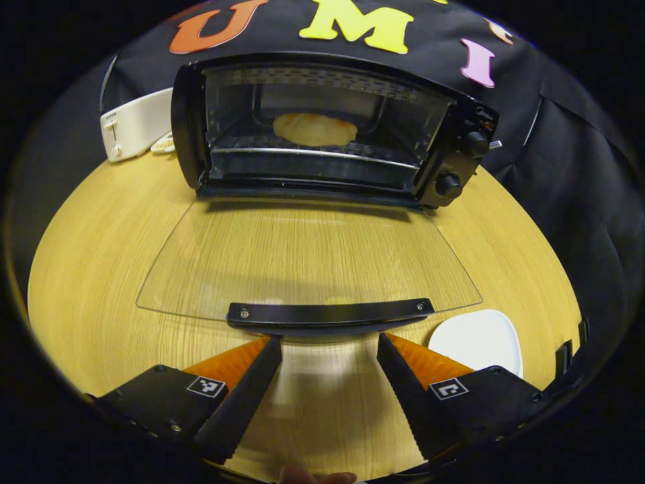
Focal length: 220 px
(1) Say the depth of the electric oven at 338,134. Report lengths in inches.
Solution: Somewhere near 7.9 inches.
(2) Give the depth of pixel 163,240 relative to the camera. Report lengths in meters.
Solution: Approximately 0.175 meters.
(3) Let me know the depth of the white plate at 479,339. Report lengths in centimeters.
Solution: It's 14.3 centimeters away.
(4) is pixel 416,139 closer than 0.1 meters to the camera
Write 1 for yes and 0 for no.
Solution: 0
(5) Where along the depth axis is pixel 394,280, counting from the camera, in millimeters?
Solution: About 182 millimeters.
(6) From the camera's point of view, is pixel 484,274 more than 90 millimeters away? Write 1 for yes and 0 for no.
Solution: 1
